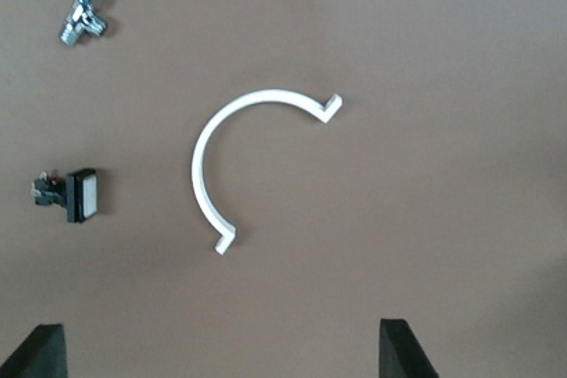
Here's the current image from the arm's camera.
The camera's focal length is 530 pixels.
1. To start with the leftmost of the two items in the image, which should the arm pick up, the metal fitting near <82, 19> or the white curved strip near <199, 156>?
the metal fitting
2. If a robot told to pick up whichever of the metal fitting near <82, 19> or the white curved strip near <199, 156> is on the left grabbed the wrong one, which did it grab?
the white curved strip
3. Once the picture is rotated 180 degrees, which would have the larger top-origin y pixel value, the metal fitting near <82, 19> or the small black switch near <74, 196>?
the metal fitting
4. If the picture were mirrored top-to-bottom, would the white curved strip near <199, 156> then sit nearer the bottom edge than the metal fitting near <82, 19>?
no
